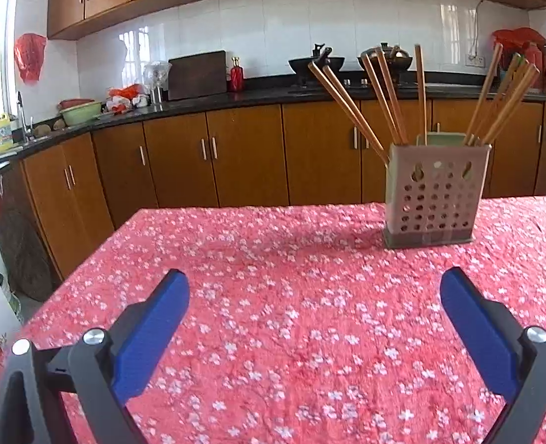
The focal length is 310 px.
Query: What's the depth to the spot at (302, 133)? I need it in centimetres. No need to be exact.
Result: About 146cm
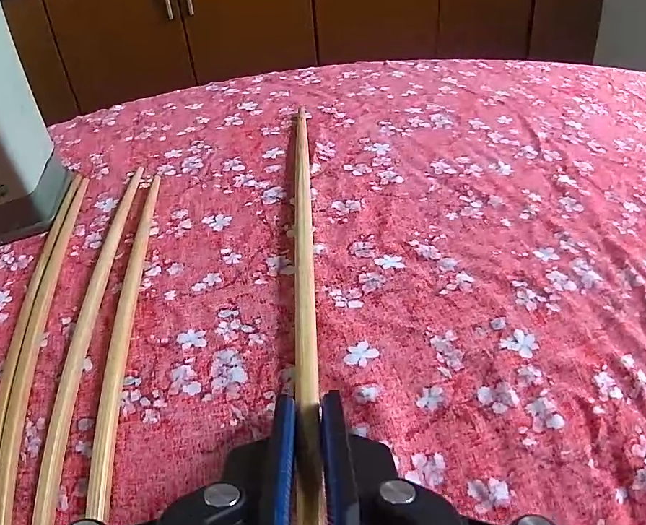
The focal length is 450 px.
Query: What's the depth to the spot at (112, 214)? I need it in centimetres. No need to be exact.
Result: About 21cm
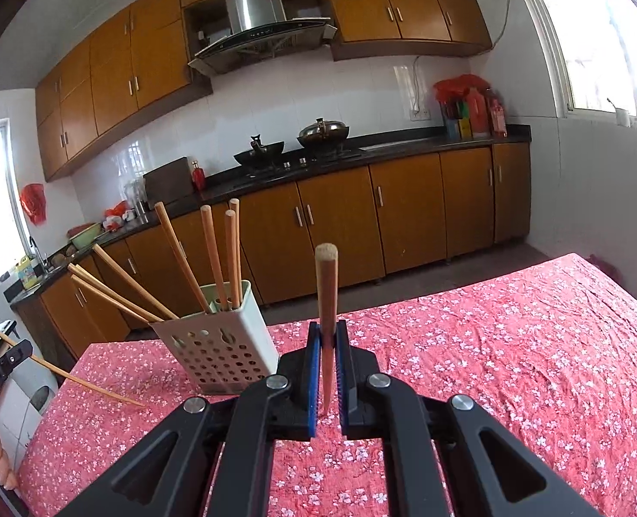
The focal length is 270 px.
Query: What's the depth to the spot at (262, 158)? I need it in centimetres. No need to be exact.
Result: About 146cm
